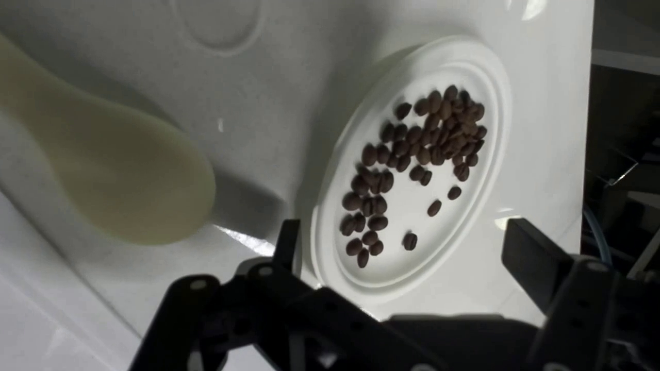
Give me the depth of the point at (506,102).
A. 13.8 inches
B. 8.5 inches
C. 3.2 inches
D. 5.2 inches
B
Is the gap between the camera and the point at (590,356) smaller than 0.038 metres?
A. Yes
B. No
B
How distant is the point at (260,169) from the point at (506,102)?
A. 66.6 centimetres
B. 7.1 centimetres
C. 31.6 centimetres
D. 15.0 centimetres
D
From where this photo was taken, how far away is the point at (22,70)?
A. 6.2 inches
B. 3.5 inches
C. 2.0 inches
B
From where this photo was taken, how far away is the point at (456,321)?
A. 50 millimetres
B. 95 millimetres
B
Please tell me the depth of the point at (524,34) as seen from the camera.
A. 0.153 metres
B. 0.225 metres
B
